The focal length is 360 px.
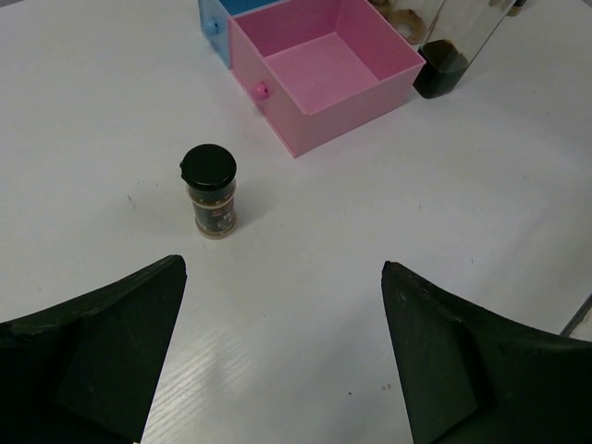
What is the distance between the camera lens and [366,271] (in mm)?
365

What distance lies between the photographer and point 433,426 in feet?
0.309

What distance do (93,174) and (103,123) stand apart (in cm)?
6.4

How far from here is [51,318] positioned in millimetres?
79

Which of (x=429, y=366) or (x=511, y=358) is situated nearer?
(x=511, y=358)

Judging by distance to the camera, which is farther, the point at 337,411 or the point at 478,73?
the point at 478,73

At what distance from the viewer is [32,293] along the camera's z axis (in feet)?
1.023

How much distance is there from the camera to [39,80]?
0.401 meters

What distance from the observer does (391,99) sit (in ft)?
1.397

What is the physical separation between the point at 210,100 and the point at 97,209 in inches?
6.91

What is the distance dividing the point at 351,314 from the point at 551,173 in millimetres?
327

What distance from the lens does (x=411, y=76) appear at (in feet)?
1.330

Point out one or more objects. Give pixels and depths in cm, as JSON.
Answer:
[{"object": "blue tray", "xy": [219, 17], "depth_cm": 39.5}, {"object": "dark-bottomed bottle", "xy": [440, 69], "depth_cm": 43.3}, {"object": "pink tray", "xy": [277, 106], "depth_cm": 38.2}]

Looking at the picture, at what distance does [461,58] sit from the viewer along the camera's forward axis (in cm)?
42.4

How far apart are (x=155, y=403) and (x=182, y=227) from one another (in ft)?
0.514

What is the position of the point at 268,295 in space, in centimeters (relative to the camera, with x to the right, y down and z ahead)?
(-2.6, 6.5, 34.1)

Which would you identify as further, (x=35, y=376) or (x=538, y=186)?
(x=538, y=186)

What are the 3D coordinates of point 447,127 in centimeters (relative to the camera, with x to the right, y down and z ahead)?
(19.2, -12.5, 45.9)
